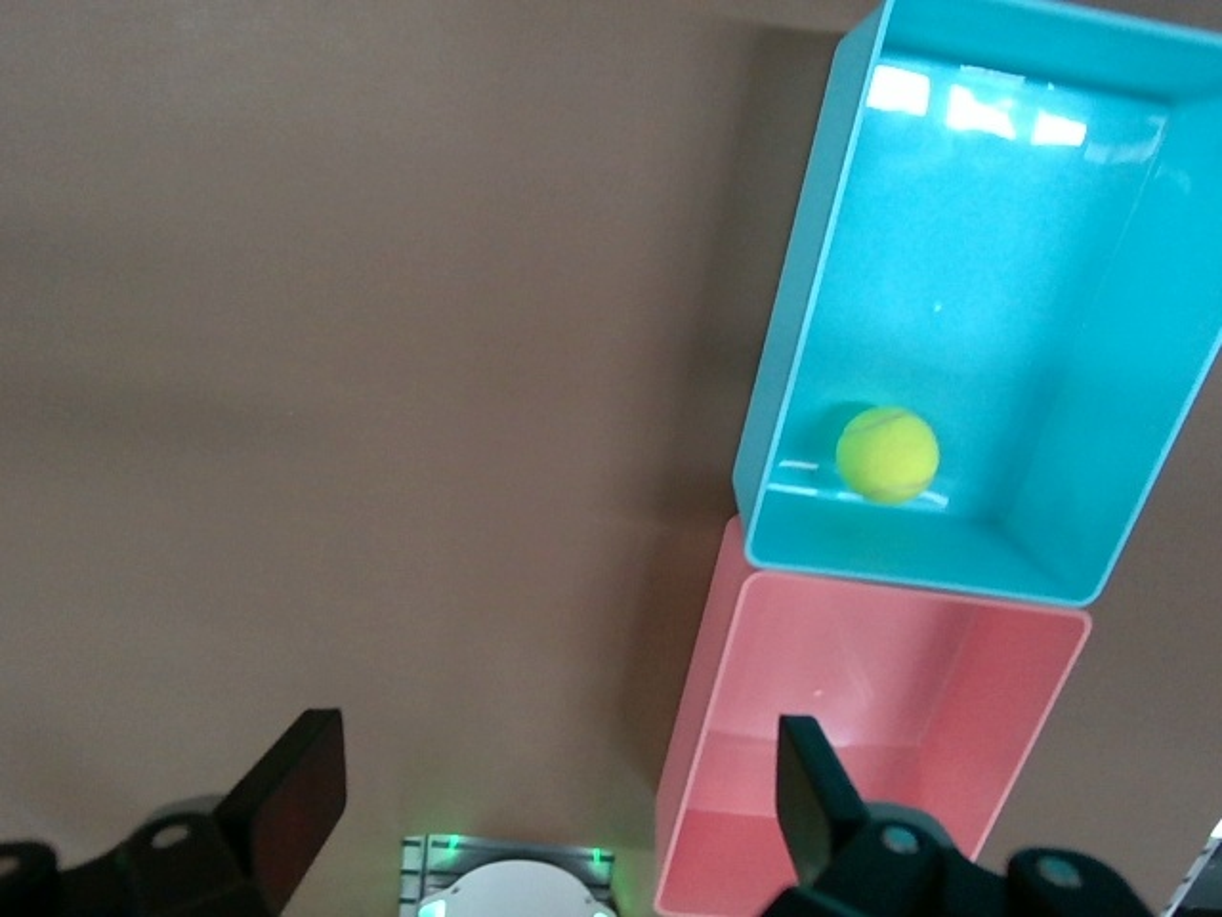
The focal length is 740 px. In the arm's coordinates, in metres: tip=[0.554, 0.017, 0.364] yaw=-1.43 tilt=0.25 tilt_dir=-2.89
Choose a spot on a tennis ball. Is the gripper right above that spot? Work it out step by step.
Tennis ball: at (888, 447)
Where the gripper would land: (577, 358)
Gap right in the image ≈ 0.200 m
Gap up in the image ≈ -0.051 m
Image right, in the arm's axes = (cos(yaw), sin(yaw)) = (cos(-1.43), sin(-1.43)) = (0.140, -0.990)
Image up, in the arm's axes = (-sin(yaw), cos(yaw)) = (0.990, 0.140)
Move = gap right × image right + gap up × image up = 0.200 × (0.140, -0.990) + (-0.051) × (0.990, 0.140) = (-0.022, -0.205) m
Target = tip + move = (0.554, 0.017) + (-0.022, -0.205) = (0.532, -0.188) m
Length of the move = √((-0.022)² + (-0.205)²) = 0.206 m
Lined up (within 0.02 m)? 0.206 ≥ 0.02, so no
